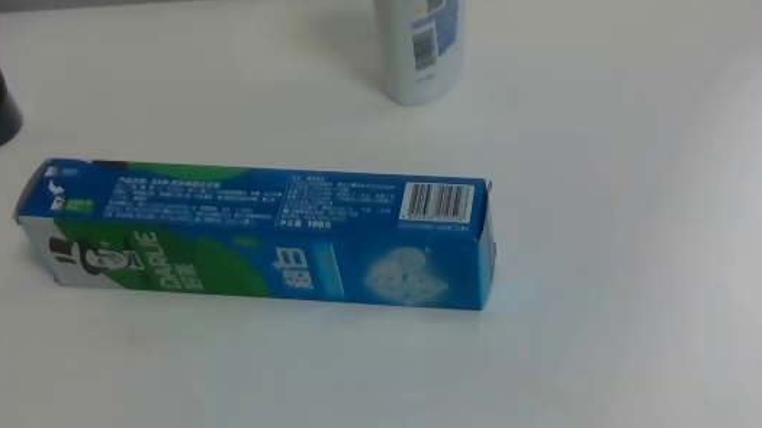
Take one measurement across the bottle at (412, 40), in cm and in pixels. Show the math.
Real size ≈ 5.6 cm
Edge pixels: (379, 40), (463, 40)
Size in pixels = 463 - 379 = 84 px
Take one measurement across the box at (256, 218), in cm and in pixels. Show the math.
Real size ≈ 6.9 cm
Edge pixels: (252, 294), (259, 168)
Size in pixels = √((259 - 252)² + (294 - 168)²) = 126 px
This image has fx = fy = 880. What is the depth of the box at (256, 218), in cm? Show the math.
Depth = focal length × real size / size in pixels = 880 × 6.9 / 126 = 48.2 cm
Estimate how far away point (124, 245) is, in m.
0.465
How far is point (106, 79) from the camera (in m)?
0.631
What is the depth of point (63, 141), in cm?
59.0
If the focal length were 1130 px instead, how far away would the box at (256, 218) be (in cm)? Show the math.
Depth = focal length × real size / size in pixels = 1130 × 6.9 / 126 = 61.9 cm
